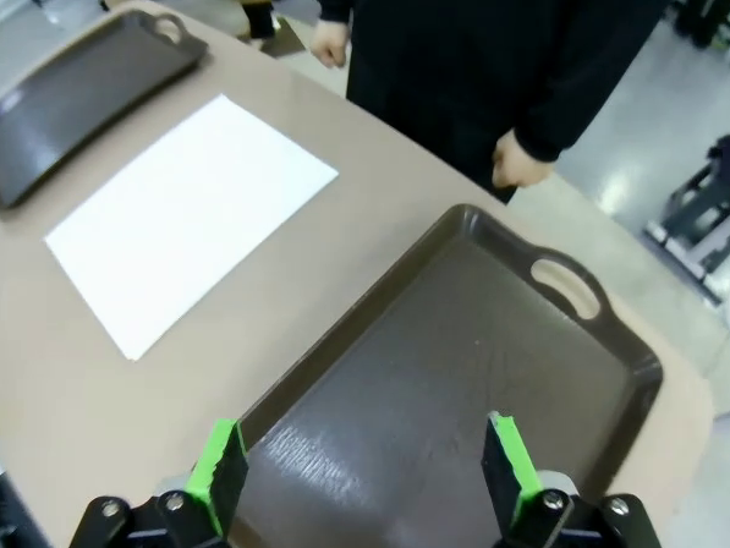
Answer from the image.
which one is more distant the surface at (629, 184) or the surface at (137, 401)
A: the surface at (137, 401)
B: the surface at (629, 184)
B: the surface at (629, 184)
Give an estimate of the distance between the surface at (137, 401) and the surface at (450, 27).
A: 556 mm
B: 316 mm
A: 556 mm
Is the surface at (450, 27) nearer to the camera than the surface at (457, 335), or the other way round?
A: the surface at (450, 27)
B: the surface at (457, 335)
B: the surface at (457, 335)
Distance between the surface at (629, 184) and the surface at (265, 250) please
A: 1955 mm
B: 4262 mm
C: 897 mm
A: 1955 mm
